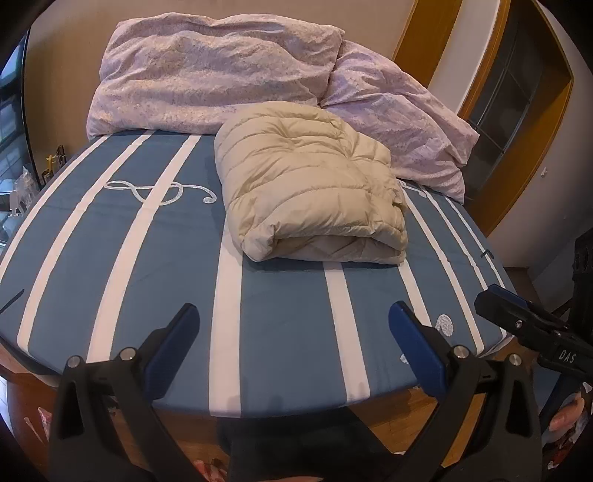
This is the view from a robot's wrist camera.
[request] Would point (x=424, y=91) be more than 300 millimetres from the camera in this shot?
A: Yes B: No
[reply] A
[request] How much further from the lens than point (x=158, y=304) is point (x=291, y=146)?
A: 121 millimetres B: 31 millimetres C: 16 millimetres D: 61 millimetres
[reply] A
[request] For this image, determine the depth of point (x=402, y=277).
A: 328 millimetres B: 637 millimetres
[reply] A
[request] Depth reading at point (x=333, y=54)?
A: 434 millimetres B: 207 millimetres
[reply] A
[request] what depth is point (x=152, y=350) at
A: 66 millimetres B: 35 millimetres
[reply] A
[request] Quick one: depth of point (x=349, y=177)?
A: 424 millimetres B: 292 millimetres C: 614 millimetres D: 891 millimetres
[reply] B
